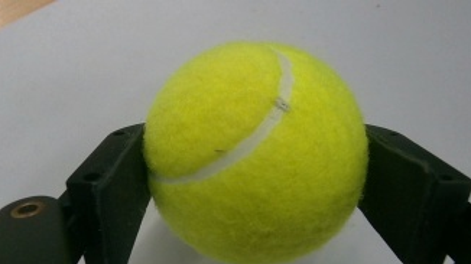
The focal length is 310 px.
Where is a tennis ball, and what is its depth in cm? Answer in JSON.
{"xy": [255, 140], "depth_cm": 7.8}
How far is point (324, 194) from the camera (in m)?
0.081
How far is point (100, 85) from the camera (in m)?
0.168
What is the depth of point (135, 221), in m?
0.094
